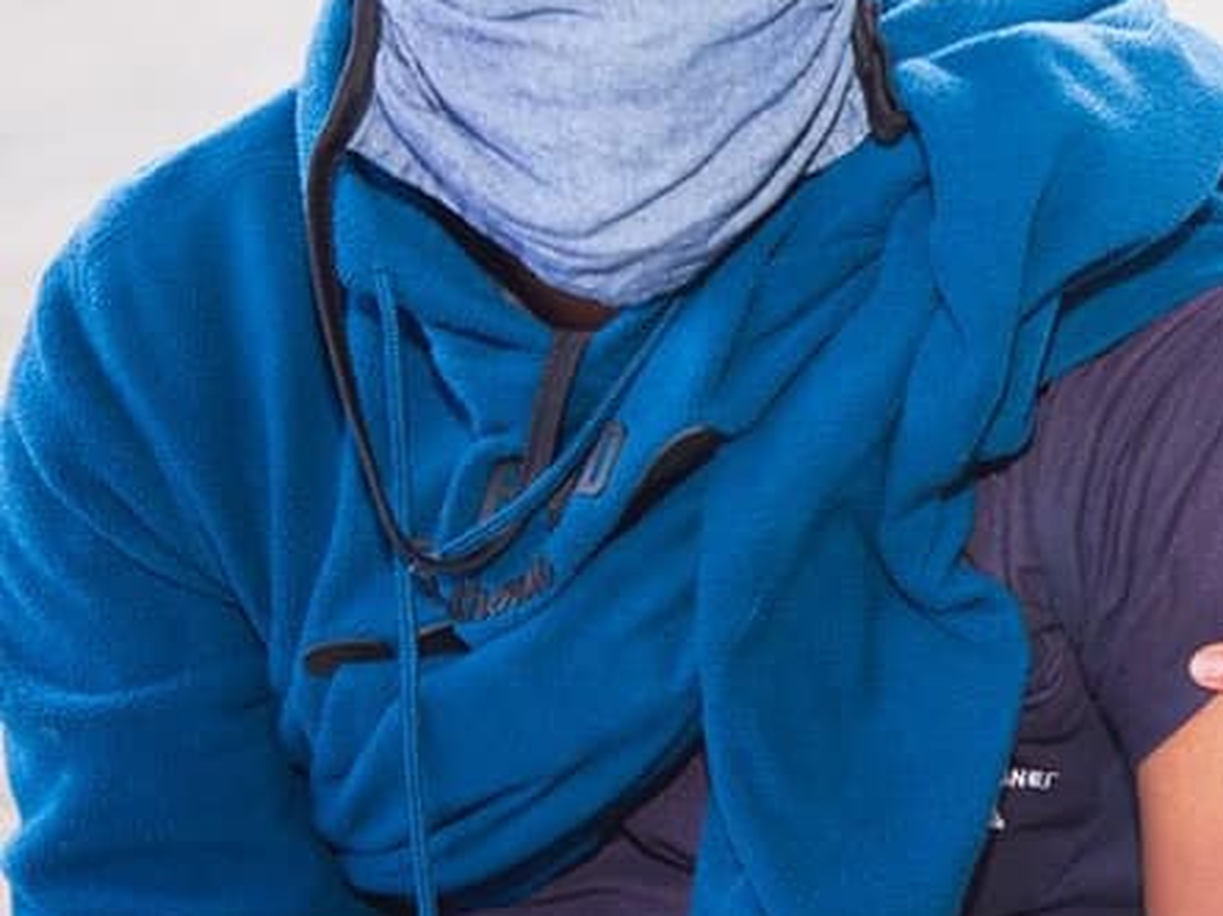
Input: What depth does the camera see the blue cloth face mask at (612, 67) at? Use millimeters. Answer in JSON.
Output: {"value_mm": 1404}
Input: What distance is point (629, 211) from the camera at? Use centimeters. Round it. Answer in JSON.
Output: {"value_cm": 141}
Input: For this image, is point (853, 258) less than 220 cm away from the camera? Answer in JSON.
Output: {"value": true}
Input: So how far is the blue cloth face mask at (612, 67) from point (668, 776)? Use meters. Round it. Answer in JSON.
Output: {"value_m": 0.22}
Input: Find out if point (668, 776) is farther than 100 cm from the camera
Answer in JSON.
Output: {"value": true}
